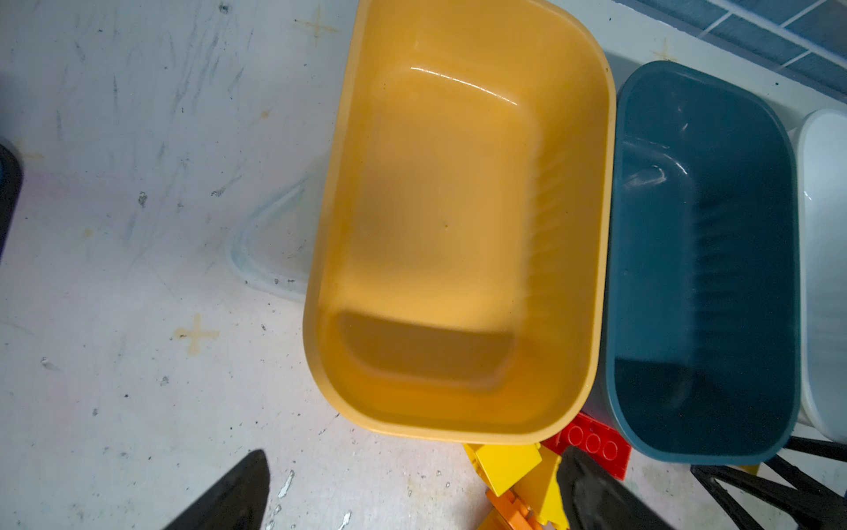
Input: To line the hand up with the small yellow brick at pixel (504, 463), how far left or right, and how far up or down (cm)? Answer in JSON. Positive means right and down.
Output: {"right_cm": 6.1, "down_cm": 9.4}
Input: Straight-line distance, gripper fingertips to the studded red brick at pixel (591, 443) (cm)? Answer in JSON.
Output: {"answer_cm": 19.0}
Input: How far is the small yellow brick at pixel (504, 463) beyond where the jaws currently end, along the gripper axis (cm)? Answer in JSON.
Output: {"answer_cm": 6.3}
